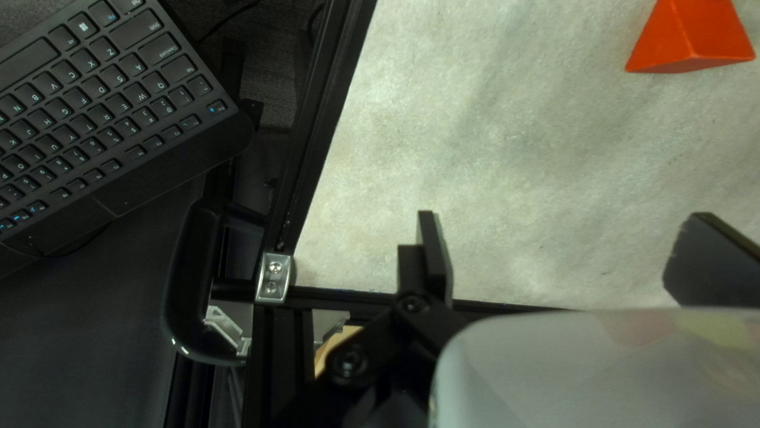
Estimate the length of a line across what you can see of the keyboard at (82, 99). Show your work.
Real span ~ 18.0 cm
Opposite edges: (42, 23), (137, 204)
Span in the image = sqrt((137 - 42)**2 + (204 - 23)**2) = 204 px
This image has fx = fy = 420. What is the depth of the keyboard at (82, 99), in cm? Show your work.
Distance from the camera = focal length * real span / span in the image = 420 * 18.0 / 204 = 37.1 cm
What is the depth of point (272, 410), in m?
0.237
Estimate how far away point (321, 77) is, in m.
0.214
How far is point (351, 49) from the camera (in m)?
0.206
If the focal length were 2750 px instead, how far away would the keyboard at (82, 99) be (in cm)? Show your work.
Distance from the camera = focal length * real span / span in the image = 2750 * 18.0 / 204 = 242.6 cm
